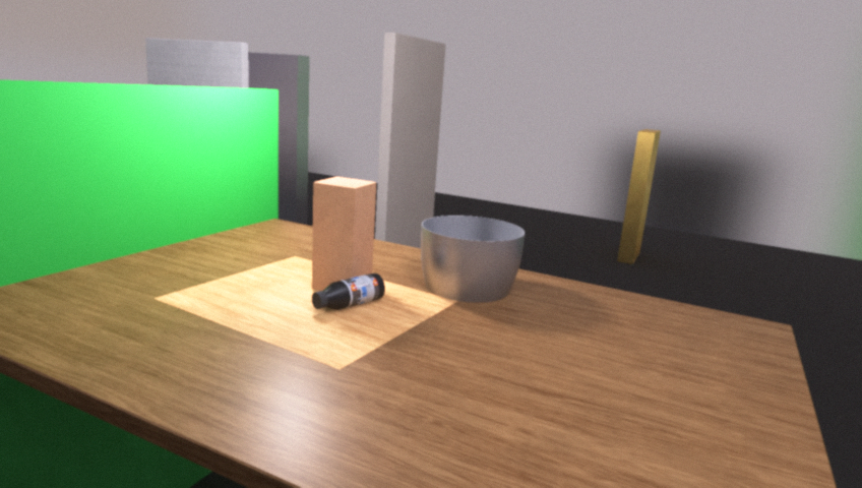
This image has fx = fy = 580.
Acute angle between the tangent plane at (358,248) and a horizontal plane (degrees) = 90 deg
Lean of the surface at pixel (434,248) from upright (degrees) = 2 deg
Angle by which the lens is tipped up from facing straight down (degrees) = 75 deg
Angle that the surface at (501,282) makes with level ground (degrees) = 79 deg
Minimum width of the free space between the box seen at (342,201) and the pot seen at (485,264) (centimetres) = 9.3 cm
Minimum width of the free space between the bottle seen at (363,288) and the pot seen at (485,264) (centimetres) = 10.1 cm
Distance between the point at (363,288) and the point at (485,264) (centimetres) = 22.8 cm
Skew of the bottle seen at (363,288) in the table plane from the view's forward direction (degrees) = 44 deg
